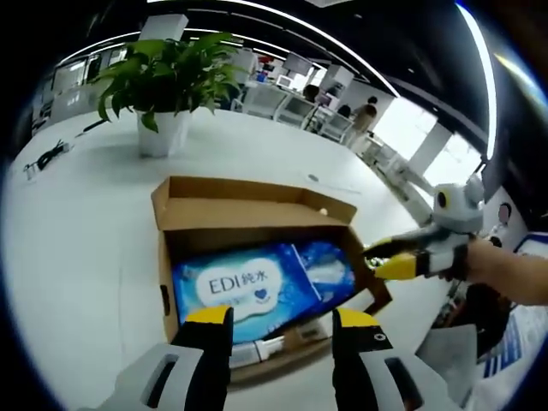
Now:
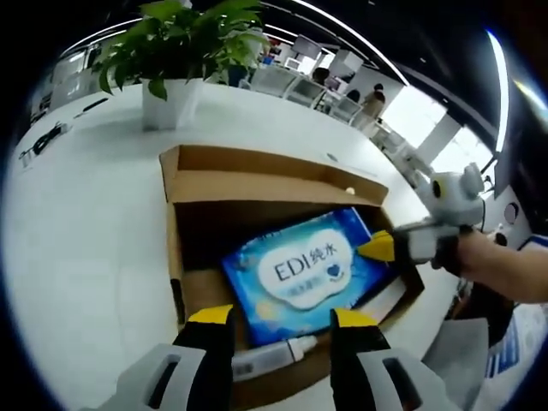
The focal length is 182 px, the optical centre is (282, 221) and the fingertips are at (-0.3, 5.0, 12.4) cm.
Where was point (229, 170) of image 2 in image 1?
[213, 197]
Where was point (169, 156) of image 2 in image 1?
[159, 190]
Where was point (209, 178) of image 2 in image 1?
[194, 206]
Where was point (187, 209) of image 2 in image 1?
[173, 234]
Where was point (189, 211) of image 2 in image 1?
[175, 235]
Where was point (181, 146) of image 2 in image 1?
[171, 178]
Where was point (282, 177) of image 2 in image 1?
[261, 202]
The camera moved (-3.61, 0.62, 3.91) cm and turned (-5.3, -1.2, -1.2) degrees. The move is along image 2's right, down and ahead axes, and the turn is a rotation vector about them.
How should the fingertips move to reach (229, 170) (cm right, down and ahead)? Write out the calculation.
Same point in image 1: (213, 197)
Lens distortion: too large to triangulate
Depth ~ 28.0 cm
Right of the camera ~ -8.6 cm
Down from the camera ~ -8.3 cm
Offset = (right, down, depth) - fingertips = (-8.6, -8.3, 28.0) - (-0.3, 5.0, 12.4) = (-8.3, -13.3, 15.6) cm
Between the fingers? no
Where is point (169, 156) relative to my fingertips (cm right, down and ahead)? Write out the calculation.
Same point in image 1: (159, 190)
Lens distortion: too large to triangulate
Depth ~ 13.1 cm
Right of the camera ~ -10.1 cm
Down from the camera ~ -5.8 cm
Offset = (right, down, depth) - fingertips = (-10.1, -5.8, 13.1) - (-0.3, 5.0, 12.4) = (-9.8, -10.8, 0.7) cm
Between the fingers? no
